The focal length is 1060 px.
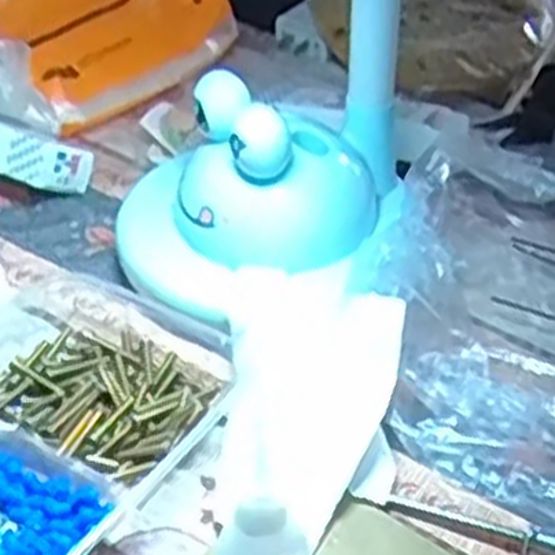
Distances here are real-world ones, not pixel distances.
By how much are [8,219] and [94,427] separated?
18.0 cm

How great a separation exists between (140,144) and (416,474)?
0.282 m

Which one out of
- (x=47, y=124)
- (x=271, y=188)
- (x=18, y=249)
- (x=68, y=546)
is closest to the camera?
(x=68, y=546)

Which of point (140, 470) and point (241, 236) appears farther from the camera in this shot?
point (241, 236)

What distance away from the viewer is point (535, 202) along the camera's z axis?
547mm

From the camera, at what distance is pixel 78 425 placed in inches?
17.08

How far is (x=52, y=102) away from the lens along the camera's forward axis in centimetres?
63.1

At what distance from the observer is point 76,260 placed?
539 mm

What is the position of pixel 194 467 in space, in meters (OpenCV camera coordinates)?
(-0.034, 0.077, 0.431)

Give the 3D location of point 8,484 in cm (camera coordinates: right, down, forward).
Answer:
(-10.3, 8.0, 41.2)

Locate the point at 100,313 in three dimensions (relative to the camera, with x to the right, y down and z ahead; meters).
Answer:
(-0.082, 0.017, 0.504)

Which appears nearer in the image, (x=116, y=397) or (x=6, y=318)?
(x=116, y=397)

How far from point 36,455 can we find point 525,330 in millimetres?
230

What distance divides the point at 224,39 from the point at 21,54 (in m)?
0.139

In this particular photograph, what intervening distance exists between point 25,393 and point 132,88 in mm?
276

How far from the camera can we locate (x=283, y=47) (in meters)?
0.720

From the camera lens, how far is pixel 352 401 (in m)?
0.424

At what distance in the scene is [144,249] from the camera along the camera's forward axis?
0.507m

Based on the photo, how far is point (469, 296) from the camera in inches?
20.08

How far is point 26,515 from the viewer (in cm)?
39.9

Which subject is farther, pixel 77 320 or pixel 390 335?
pixel 77 320

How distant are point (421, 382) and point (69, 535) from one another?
0.152 meters

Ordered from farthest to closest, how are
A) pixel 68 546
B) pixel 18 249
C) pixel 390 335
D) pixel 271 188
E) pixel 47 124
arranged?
pixel 47 124 → pixel 18 249 → pixel 271 188 → pixel 390 335 → pixel 68 546
